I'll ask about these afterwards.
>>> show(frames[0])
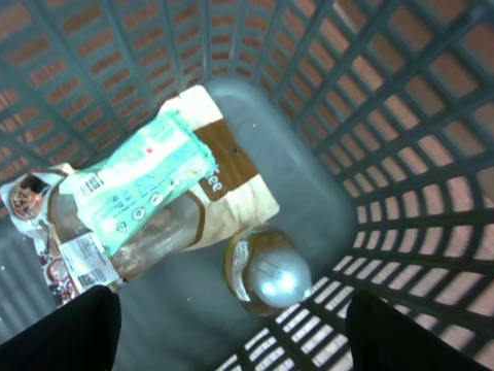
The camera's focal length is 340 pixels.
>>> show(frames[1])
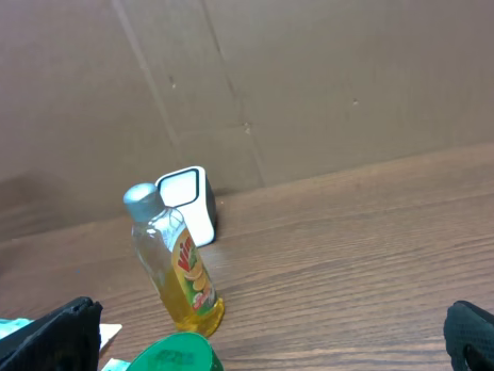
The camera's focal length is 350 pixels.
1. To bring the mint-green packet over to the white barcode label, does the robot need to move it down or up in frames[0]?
Down.
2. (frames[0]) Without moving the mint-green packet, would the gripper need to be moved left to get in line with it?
Yes.
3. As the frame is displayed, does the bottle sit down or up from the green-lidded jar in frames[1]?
Up.
